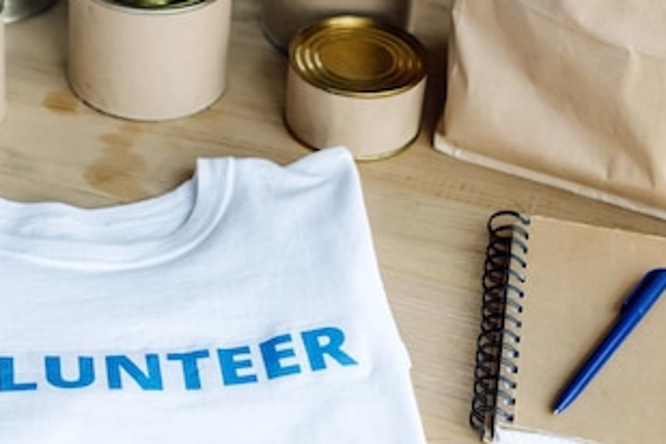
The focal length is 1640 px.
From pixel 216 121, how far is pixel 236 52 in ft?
0.28

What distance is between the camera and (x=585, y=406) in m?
0.89

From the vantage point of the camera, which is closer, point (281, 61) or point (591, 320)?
point (591, 320)

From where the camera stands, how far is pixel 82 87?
43.3 inches

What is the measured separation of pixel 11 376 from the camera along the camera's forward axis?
86 centimetres

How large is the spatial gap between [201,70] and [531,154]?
22 centimetres

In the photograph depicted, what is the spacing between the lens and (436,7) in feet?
4.05

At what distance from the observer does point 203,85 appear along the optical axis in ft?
3.60

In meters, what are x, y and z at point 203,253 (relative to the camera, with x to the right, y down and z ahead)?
(-0.08, 0.02, 0.96)

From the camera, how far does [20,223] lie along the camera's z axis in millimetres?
973

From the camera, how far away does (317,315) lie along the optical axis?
922mm

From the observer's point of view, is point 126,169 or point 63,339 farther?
point 126,169

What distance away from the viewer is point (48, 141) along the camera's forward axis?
42.3 inches

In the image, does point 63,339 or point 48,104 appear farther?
point 48,104

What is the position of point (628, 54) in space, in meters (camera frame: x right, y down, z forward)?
(0.17, -0.10, 0.98)

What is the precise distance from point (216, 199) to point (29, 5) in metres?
0.28

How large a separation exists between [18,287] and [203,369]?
0.12 metres

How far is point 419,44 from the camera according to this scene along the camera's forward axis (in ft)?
3.60

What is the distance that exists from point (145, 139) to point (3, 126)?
0.31 ft

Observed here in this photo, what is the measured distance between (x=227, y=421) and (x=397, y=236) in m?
0.22

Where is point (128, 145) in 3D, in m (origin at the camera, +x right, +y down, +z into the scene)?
(-0.14, -0.05, 1.08)
